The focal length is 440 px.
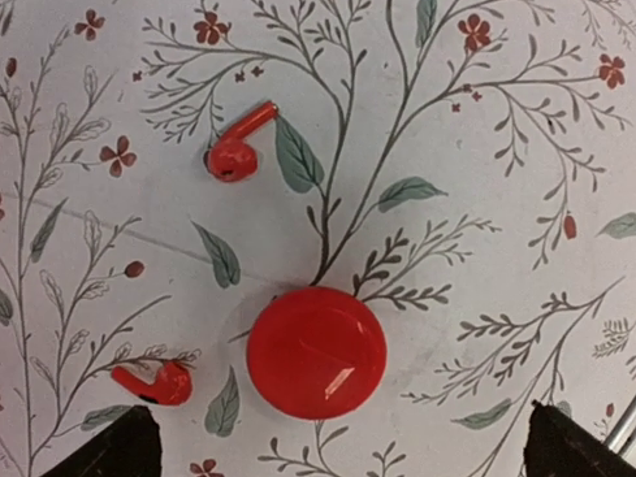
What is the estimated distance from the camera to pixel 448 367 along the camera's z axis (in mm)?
171

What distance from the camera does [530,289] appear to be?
17.0 cm

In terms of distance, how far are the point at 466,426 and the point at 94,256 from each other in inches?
6.60

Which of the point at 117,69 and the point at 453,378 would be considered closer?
the point at 117,69

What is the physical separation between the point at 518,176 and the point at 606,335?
93mm

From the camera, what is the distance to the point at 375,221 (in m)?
0.161

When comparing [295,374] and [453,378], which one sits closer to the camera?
[295,374]

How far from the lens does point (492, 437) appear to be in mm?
177

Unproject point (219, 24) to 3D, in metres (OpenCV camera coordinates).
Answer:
(-0.037, -0.079, 0.148)

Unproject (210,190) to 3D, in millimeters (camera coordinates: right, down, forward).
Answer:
(-39, -17, 155)

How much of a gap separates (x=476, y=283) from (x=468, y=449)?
0.078 meters

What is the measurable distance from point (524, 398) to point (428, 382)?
50 millimetres

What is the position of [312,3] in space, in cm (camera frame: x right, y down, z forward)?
(-0.3, -8.8, 15.0)

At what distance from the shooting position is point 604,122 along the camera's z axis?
16.5cm

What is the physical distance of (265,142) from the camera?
155mm

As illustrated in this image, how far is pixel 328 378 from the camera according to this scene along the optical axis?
0.148 meters

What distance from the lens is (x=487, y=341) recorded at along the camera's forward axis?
0.171m

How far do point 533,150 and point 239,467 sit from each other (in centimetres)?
17.9

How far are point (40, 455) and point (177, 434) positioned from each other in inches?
2.86

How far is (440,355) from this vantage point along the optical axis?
0.557 feet
